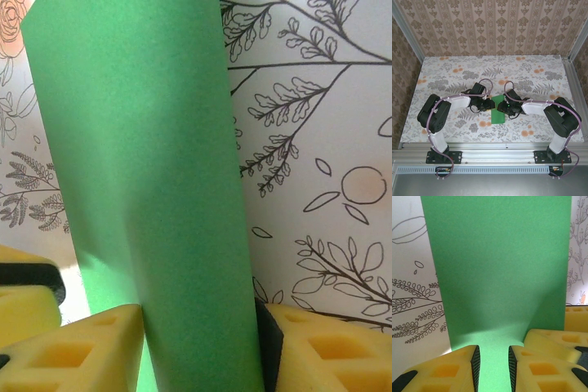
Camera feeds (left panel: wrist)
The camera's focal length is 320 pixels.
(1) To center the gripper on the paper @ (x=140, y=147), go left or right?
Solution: left
